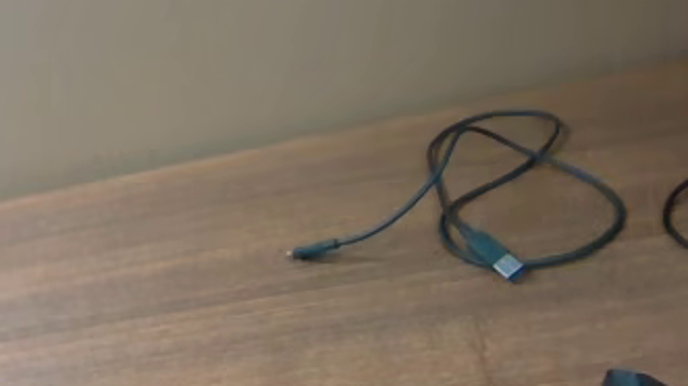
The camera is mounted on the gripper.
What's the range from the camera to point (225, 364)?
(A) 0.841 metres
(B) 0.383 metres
B
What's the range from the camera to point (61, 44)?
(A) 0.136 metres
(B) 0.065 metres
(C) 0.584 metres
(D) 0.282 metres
C
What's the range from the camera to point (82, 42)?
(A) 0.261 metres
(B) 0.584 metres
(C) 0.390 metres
B
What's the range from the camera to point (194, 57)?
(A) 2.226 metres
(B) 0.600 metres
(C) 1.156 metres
B
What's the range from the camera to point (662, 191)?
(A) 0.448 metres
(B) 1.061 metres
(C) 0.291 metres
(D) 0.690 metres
A
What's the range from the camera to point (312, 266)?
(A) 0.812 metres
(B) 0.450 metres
B
